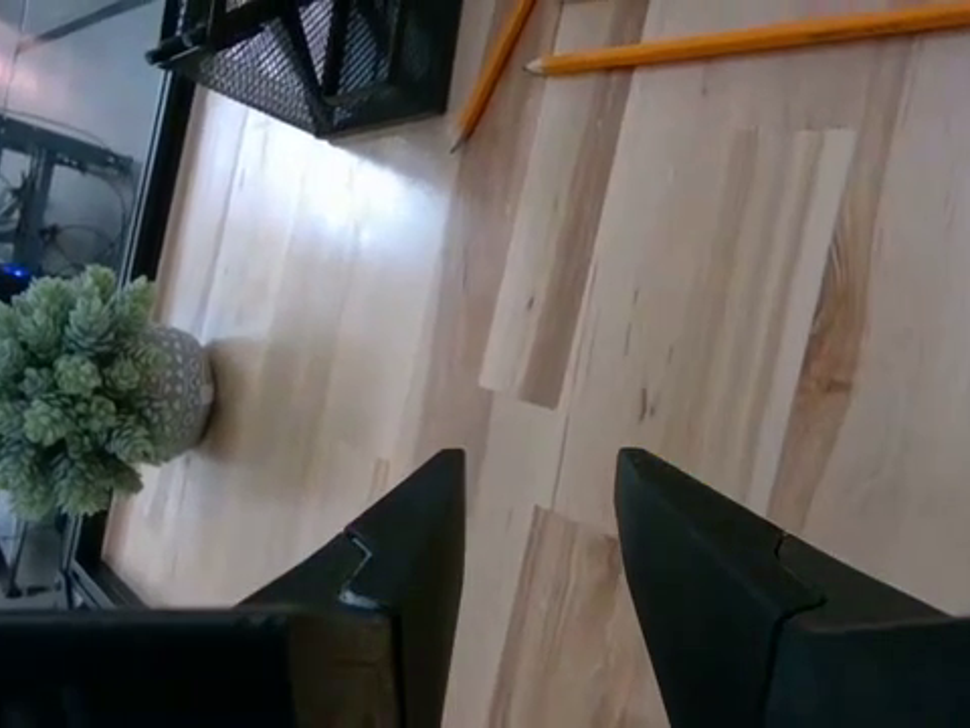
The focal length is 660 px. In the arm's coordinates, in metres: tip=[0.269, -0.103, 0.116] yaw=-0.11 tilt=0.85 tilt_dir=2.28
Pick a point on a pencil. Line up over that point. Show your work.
Pencil: pixel (504, 47)
Going straight down, the gripper lands at: (783, 489)
Error right in the picture ≈ -0.102 m
Error up in the picture ≈ 0.199 m
Picture right, in the arm's axes = (cos(yaw), sin(yaw)) = (cos(-0.11), sin(-0.11)) = (0.994, -0.110)
Picture up, in the arm's axes = (-sin(yaw), cos(yaw)) = (0.110, 0.994)
Move = error right · picture right + error up · picture up = -0.102 · (0.994, -0.110) + 0.199 · (0.110, 0.994) = (-0.079, 0.209) m
New position = tip + move = (0.269, -0.103) + (-0.079, 0.209) = (0.190, 0.106) m
Distance to move = √((-0.079)² + 0.209²) = 0.223 m
Lined up already (within 0.02 m)? 0.223 ≥ 0.02, so no
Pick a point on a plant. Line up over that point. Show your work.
Plant: pixel (47, 411)
Going straight down, the gripper lands at: (783, 489)
Error right in the picture ≈ -0.336 m
Error up in the picture ≈ 0.041 m
Picture right, in the arm's axes = (cos(yaw), sin(yaw)) = (cos(-0.11), sin(-0.11)) = (0.994, -0.110)
Picture up, in the arm's axes = (-sin(yaw), cos(yaw)) = (0.110, 0.994)
Move = error right · picture right + error up · picture up = -0.336 · (0.994, -0.110) + 0.041 · (0.110, 0.994) = (-0.329, 0.078) m
New position = tip + move = (0.269, -0.103) + (-0.329, 0.078) = (-0.060, -0.025) m
Distance to move = √((-0.329)² + 0.078²) = 0.338 m
Lined up already (within 0.02 m)? 0.338 ≥ 0.02, so no
